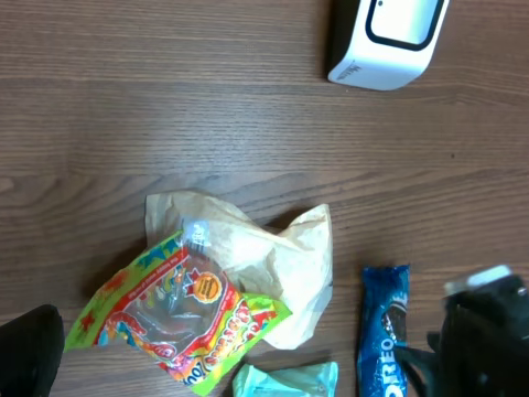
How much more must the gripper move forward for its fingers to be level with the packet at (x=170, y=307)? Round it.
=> around 15 centimeters
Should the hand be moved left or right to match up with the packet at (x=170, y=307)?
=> left
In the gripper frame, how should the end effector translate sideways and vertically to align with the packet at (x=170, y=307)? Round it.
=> left 6 centimeters, down 14 centimeters
